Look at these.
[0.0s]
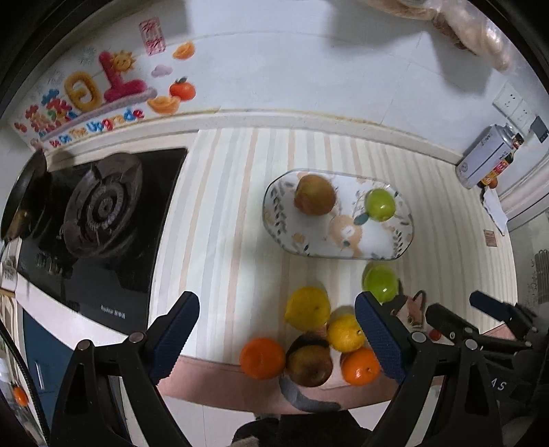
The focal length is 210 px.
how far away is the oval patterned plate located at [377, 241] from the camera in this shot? About 346 millimeters
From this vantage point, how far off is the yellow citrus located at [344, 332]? About 257 millimeters
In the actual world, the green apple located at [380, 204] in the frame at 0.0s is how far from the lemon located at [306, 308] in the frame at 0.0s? About 208 millimeters
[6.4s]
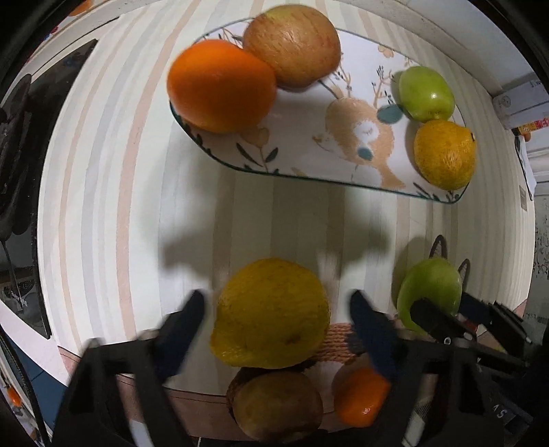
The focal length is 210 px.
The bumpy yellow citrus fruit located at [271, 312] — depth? About 86 millimeters
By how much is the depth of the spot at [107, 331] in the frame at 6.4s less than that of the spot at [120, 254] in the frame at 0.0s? 199 millimeters
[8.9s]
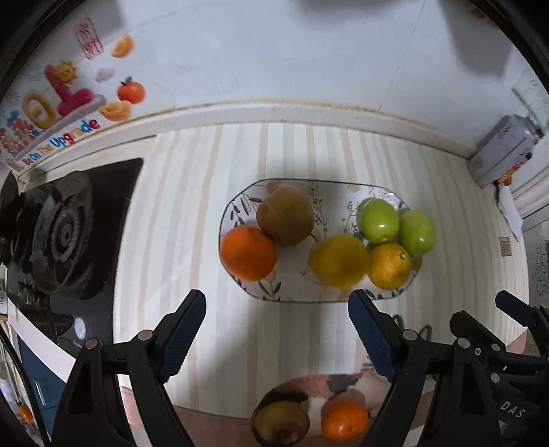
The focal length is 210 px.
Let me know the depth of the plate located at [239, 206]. About 276 millimeters
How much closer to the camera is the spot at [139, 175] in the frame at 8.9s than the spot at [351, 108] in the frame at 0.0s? 63 millimeters
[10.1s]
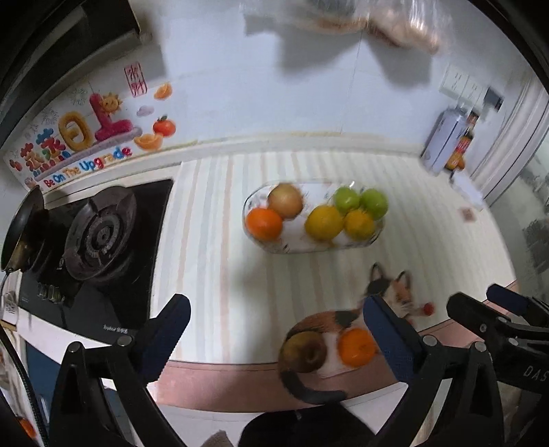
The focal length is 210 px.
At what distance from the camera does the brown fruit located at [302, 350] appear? About 252 millimeters
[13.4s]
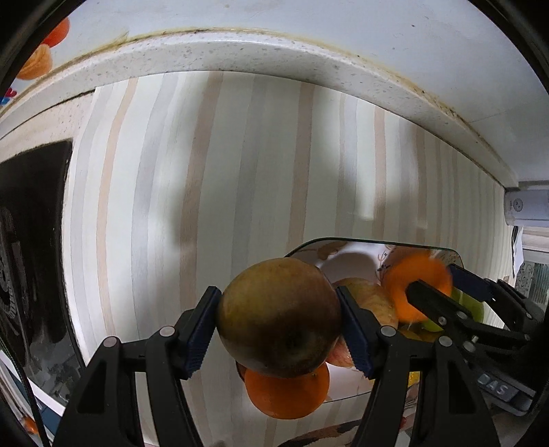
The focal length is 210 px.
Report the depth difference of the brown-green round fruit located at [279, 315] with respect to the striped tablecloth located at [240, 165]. About -74 millimeters
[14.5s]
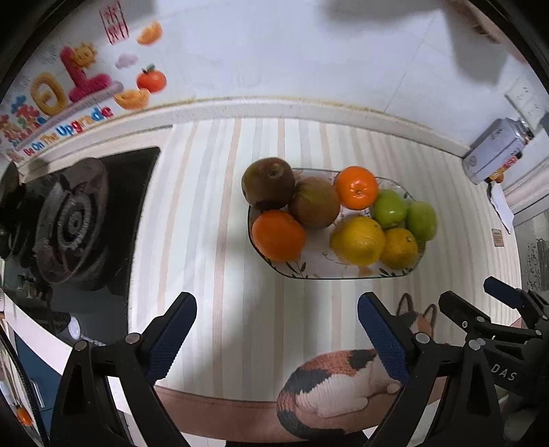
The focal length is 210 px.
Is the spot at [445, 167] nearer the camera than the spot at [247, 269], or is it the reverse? The spot at [247, 269]
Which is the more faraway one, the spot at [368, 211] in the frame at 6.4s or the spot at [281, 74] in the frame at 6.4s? The spot at [368, 211] in the frame at 6.4s
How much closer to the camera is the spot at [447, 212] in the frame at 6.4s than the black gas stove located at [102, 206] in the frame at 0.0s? 183 millimeters
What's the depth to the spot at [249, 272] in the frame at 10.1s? About 367 millimeters
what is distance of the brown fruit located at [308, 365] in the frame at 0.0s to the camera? About 235 millimeters
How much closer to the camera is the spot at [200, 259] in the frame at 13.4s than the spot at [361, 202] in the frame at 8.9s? 135 millimeters
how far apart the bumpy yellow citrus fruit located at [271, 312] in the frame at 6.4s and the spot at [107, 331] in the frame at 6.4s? About 165 millimeters
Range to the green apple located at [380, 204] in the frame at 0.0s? About 323 millimeters
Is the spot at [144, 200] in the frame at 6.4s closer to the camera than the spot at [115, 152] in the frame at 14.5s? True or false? True
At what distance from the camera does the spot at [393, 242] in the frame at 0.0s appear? About 342 millimeters
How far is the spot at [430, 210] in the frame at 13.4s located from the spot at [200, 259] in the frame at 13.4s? About 244 millimeters
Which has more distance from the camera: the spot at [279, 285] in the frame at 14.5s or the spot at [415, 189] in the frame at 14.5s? The spot at [415, 189] in the frame at 14.5s
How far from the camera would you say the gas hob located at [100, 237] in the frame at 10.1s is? About 376 millimeters
